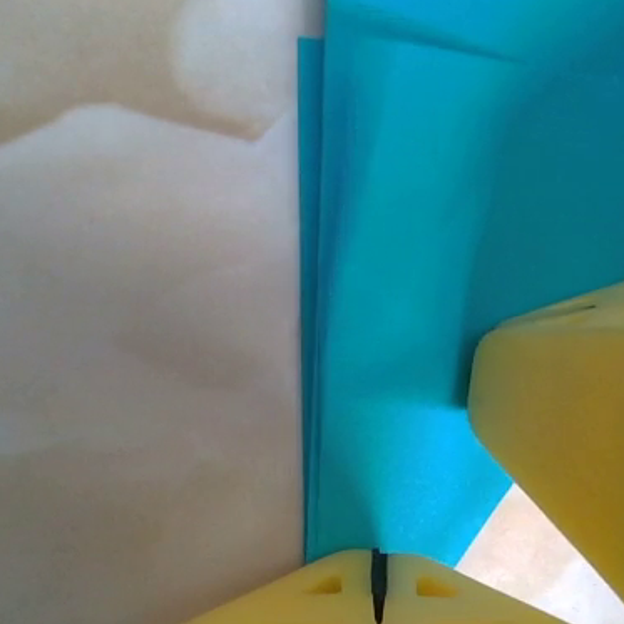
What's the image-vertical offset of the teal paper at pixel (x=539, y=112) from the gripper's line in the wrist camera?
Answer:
Up 6.1cm
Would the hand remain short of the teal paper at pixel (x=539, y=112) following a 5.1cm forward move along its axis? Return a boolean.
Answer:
False
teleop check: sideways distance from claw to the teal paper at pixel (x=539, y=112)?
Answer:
Right 2.2cm
